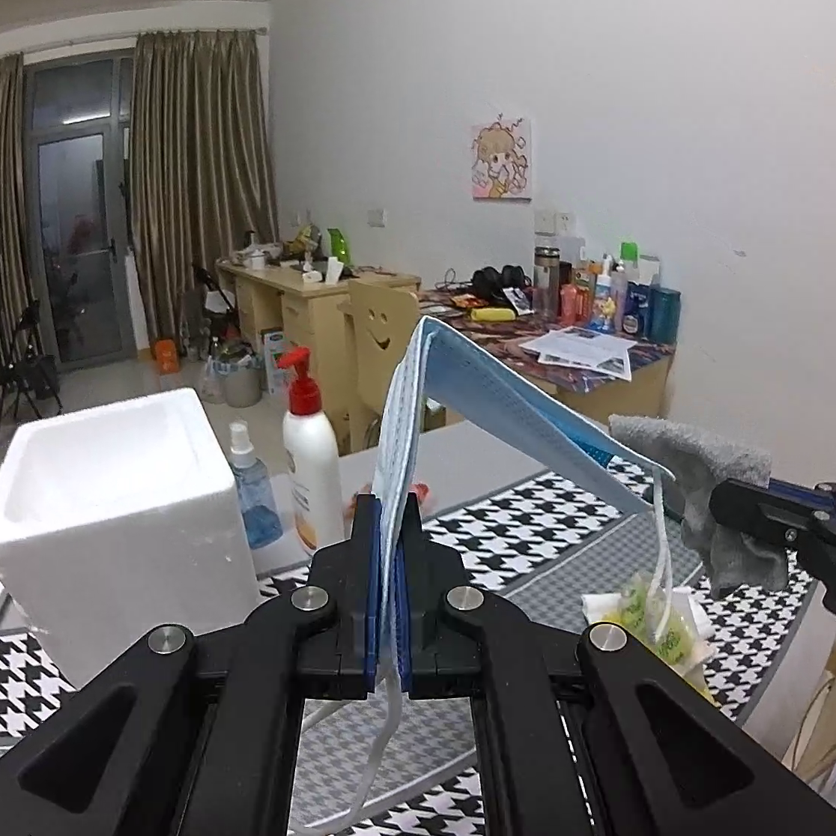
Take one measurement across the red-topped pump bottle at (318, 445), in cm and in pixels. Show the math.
True size: about 4.4 cm
Endpoints: (286, 450), (337, 443)
Size in the image = sqrt((337 - 286)^2 + (450 - 443)^2) = 51 px
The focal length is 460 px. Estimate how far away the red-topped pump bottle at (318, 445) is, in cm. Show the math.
Distance = focal length * true size / size in the image = 460 * 4.4 / 51 = 39.7 cm
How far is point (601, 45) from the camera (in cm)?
99.9
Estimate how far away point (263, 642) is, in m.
0.068
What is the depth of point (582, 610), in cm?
33.6
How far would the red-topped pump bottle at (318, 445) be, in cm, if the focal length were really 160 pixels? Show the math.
Distance = focal length * true size / size in the image = 160 * 4.4 / 51 = 13.8 cm
